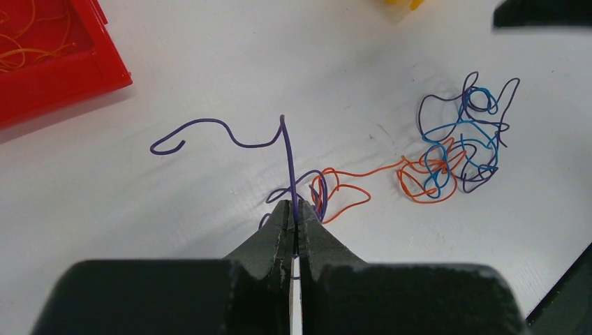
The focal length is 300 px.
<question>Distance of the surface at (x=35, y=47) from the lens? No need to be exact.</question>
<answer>In camera coordinates, the surface at (x=35, y=47) has a depth of 22 centimeters.</answer>
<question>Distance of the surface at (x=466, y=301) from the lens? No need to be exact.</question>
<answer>In camera coordinates, the surface at (x=466, y=301) has a depth of 3 centimeters.</answer>
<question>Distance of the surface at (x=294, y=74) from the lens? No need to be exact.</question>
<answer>In camera coordinates, the surface at (x=294, y=74) has a depth of 28 centimeters.</answer>
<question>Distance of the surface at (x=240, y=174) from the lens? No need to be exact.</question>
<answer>In camera coordinates, the surface at (x=240, y=174) has a depth of 25 centimeters.</answer>
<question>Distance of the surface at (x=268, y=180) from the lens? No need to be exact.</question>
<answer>In camera coordinates, the surface at (x=268, y=180) has a depth of 25 centimeters.</answer>
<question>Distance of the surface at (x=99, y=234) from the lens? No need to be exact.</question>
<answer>In camera coordinates, the surface at (x=99, y=234) has a depth of 21 centimeters.</answer>
